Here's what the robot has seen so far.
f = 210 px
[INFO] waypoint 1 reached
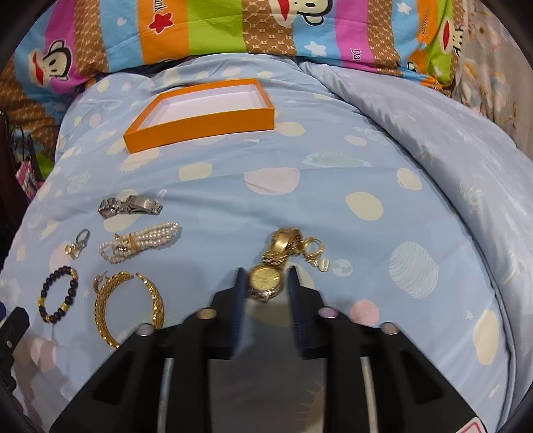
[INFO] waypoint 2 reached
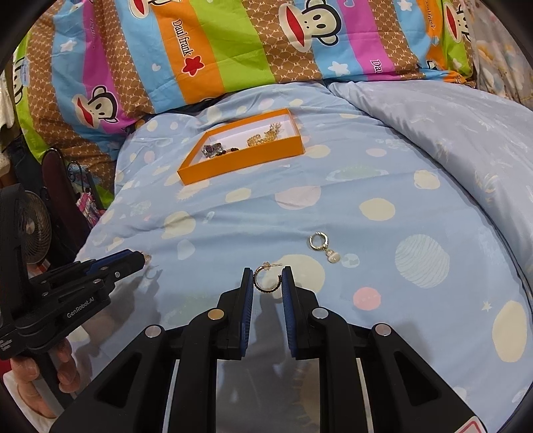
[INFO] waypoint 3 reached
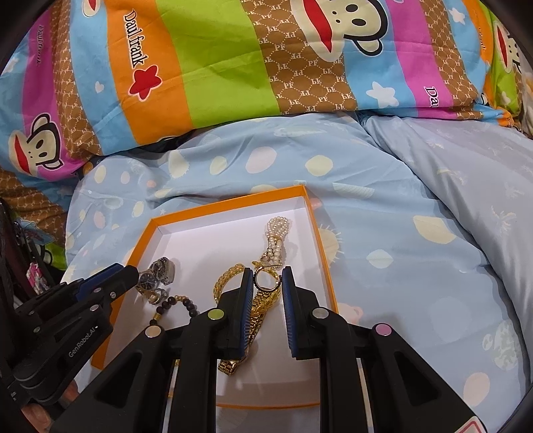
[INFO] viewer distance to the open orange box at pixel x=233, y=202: 236 mm
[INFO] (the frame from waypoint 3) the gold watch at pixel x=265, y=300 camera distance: 159 mm
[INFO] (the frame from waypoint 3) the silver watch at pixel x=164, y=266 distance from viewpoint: 203 mm
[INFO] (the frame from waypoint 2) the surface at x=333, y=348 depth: 58 mm
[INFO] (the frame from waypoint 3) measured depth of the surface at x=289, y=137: 267 mm
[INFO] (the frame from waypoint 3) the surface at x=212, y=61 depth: 264 mm
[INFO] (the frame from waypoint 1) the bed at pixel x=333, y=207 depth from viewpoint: 161 mm
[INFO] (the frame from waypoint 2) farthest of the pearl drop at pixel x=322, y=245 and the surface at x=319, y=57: the surface at x=319, y=57
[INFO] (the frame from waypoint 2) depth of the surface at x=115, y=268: 140 mm
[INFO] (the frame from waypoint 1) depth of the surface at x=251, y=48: 403 mm
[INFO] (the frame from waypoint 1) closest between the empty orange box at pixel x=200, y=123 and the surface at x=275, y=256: the surface at x=275, y=256
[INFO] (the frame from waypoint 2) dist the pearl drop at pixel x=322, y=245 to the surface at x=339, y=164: 134 mm
